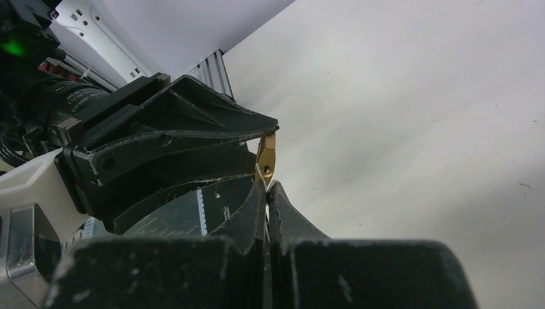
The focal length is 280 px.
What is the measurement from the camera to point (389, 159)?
0.388m

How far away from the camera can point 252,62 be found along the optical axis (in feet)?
2.155

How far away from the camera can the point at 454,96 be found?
0.380 metres

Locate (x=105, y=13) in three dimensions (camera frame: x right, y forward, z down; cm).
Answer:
(-24.4, 40.6, -21.0)

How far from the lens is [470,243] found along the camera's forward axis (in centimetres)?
30.1

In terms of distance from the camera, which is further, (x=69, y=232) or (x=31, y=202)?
(x=69, y=232)

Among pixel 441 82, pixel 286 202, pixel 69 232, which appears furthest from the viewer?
pixel 441 82

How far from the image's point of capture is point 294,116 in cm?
51.5

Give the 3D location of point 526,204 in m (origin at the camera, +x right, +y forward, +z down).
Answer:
(0.271, 0.292, 0.052)

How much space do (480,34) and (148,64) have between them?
0.502 metres

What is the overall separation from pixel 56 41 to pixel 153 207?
0.159 m

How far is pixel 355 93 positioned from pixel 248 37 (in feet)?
1.241

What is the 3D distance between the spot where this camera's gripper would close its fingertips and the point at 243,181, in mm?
359

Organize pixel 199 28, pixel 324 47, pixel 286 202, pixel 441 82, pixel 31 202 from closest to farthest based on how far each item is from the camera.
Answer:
pixel 286 202
pixel 31 202
pixel 441 82
pixel 324 47
pixel 199 28

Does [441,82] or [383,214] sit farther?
[441,82]

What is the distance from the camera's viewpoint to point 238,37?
2.496 feet

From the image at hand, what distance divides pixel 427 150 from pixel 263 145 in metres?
0.275

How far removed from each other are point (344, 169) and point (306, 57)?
270 millimetres

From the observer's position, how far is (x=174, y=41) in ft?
2.382

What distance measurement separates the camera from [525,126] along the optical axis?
12.71 inches

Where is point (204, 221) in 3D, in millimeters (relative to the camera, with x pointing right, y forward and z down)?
(-123, 511, 121)

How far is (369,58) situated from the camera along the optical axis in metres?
0.484

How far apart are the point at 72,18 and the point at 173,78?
418 mm

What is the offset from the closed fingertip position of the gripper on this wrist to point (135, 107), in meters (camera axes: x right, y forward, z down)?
(-0.080, 0.017, -0.045)

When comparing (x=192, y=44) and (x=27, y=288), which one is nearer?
(x=27, y=288)

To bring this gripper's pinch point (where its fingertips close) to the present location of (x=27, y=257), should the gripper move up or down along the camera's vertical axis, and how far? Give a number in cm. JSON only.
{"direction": "down", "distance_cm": 2.8}

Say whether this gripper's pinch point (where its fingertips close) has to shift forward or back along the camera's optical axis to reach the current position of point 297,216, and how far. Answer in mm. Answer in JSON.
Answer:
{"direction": "back", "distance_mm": 53}
